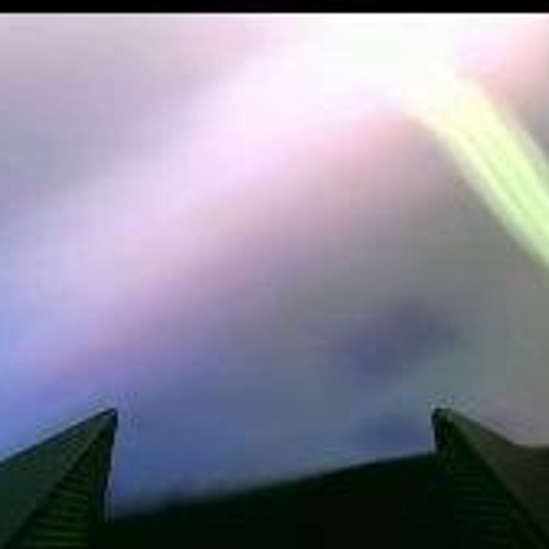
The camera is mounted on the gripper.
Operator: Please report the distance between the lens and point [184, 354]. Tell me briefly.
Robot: It's about 14.1 inches away.
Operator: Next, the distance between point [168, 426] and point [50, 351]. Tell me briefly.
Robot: They're about 2.4 inches apart.
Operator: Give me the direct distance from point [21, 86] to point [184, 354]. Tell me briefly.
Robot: About 5.9 inches.
